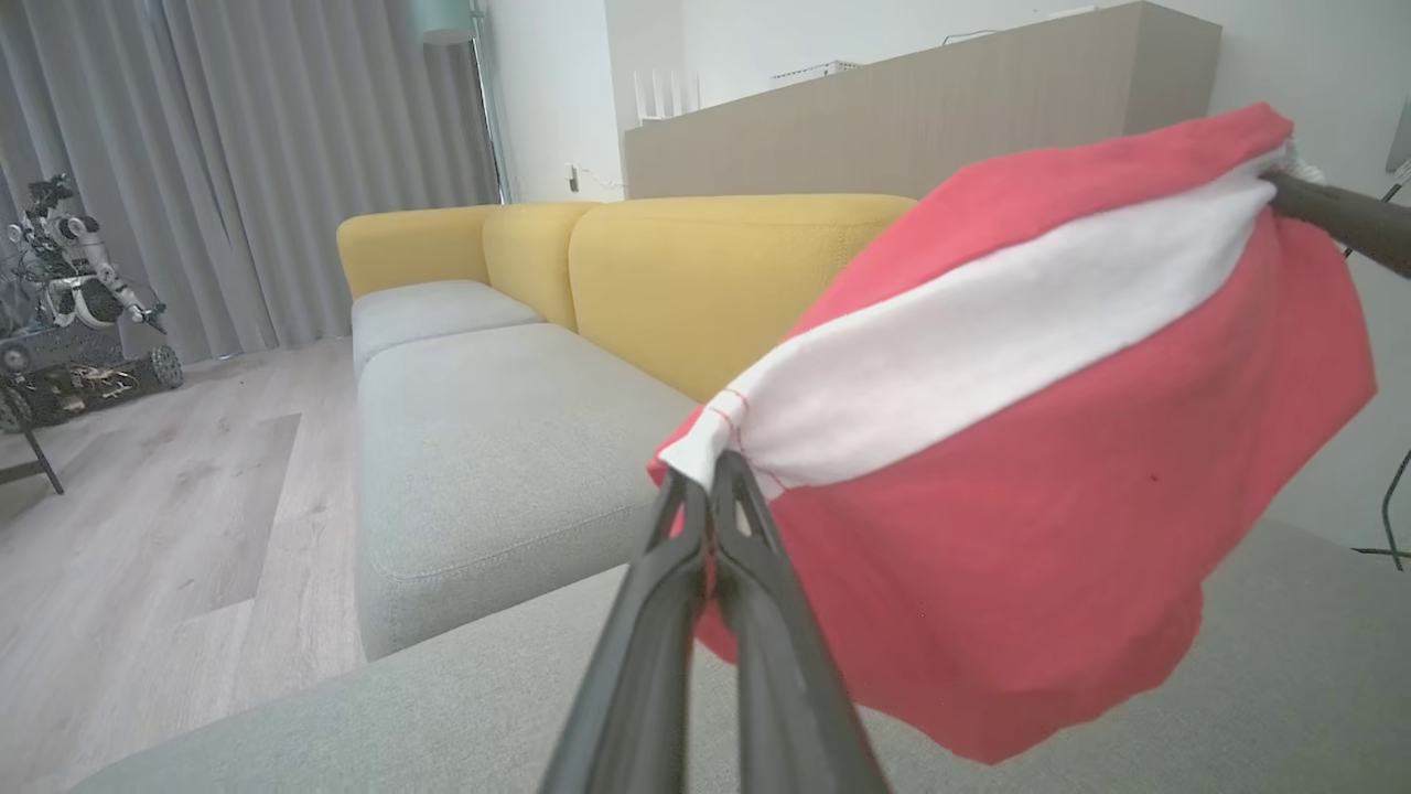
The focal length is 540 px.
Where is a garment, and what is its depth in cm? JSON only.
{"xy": [1026, 422], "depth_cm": 11.4}
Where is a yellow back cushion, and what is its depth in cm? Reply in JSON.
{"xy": [698, 271], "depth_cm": 97.5}
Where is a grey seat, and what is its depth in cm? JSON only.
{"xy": [516, 422], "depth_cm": 86.1}
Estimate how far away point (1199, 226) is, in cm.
14.1
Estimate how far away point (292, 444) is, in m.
1.77
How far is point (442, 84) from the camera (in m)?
3.15
